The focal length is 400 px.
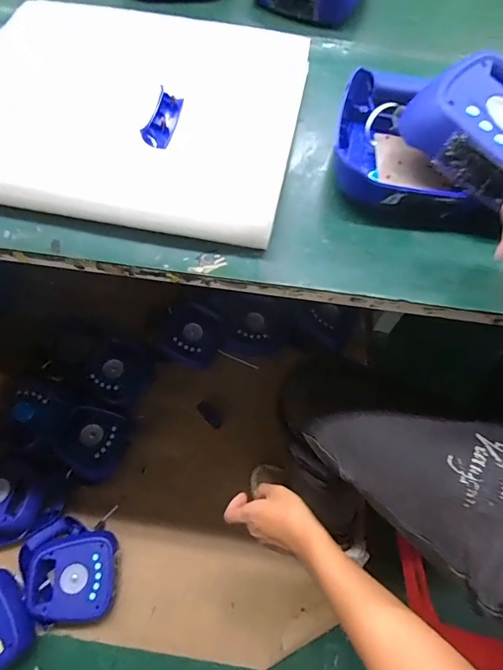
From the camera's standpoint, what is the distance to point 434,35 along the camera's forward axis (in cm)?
67.4

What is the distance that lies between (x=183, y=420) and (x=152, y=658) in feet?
1.624

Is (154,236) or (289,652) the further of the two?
(289,652)

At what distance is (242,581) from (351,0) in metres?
1.084

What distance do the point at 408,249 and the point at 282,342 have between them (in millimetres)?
717

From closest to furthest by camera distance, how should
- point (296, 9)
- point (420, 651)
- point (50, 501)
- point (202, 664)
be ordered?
point (420, 651) < point (296, 9) < point (202, 664) < point (50, 501)

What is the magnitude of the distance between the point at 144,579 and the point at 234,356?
564 mm

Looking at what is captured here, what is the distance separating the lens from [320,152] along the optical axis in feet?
1.465

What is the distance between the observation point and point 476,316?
365mm

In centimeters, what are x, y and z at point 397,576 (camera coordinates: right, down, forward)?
(27.8, 46.0, 75.7)

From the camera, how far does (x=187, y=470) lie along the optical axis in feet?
3.226

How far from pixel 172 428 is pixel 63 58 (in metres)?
0.784

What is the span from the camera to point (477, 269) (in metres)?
0.376

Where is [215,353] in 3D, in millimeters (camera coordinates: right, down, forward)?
(-99, 52, 1105)

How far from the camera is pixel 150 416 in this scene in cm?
102.2

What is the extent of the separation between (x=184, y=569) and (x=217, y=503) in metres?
0.153

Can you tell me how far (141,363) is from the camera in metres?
1.062

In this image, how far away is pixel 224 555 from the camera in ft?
2.984

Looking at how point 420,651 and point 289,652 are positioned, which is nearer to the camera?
point 420,651

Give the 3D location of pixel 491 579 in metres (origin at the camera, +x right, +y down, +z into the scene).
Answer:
(0.236, 0.240, 0.391)

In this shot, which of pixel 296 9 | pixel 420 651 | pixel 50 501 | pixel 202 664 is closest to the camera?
pixel 420 651

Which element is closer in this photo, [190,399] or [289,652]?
[289,652]

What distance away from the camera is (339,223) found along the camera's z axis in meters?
0.405
